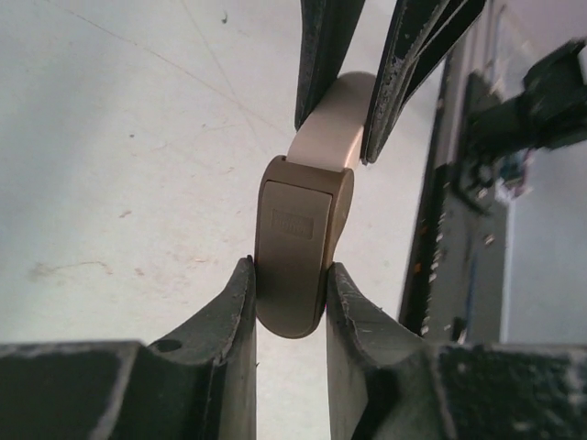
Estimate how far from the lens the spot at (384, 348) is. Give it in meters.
Around 0.07 m.
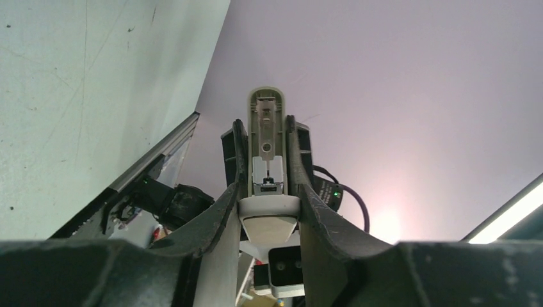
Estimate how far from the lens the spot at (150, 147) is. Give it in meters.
Around 0.54 m.
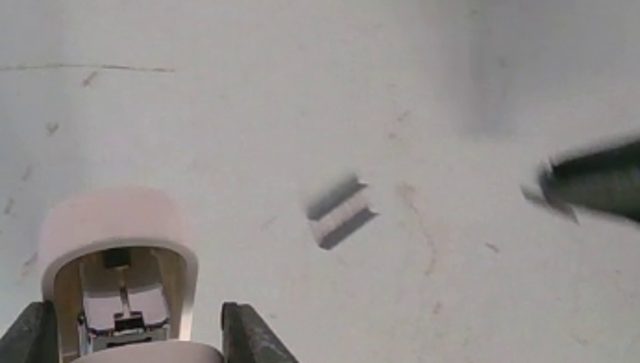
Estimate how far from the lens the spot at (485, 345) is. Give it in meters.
Around 0.36 m.
